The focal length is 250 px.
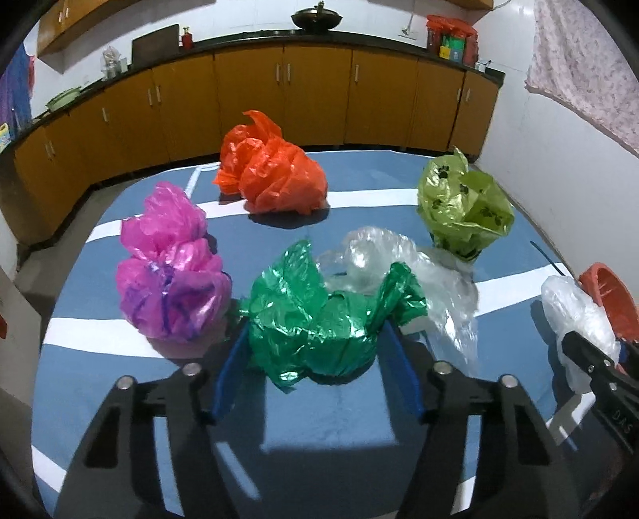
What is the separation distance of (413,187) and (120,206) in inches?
14.22

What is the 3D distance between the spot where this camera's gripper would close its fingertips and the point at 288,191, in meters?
0.103

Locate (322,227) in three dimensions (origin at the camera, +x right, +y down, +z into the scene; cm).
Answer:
(0.4, -2.8, 20.4)

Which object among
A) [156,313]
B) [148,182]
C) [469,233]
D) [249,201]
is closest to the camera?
[156,313]

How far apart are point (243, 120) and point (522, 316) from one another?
147.6 cm

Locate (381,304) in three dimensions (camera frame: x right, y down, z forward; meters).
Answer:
(0.027, 0.019, 0.103)

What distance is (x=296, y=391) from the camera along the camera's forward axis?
0.380ft

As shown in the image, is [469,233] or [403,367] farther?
[469,233]

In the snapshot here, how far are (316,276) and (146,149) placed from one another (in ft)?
5.422

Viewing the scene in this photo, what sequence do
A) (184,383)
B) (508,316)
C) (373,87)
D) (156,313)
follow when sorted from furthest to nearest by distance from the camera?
(373,87) > (508,316) > (156,313) > (184,383)

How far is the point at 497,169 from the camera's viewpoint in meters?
1.388

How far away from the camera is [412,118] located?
1.305m

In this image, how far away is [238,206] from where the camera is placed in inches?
8.76

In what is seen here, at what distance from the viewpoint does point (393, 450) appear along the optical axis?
9.2 cm

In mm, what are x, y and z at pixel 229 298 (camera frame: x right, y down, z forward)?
(-49, 21, 128)

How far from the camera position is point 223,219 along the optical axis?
0.209 meters

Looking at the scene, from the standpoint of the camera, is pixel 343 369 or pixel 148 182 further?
pixel 148 182

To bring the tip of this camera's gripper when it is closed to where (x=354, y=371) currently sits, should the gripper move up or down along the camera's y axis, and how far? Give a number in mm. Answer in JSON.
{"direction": "down", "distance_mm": 26}

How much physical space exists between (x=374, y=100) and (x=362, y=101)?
77mm

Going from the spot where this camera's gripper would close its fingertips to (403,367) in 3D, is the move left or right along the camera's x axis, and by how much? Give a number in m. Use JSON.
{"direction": "right", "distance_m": 0.031}

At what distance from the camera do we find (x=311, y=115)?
1.243 metres

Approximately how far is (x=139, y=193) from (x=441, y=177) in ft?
1.168

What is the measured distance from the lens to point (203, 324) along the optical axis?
0.352ft

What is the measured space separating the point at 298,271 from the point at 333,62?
1402 mm

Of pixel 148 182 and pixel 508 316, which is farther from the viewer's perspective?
pixel 148 182

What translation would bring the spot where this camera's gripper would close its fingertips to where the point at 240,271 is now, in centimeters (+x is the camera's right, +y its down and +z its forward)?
(-5.5, -2.7, 3.9)

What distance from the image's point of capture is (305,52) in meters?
0.948
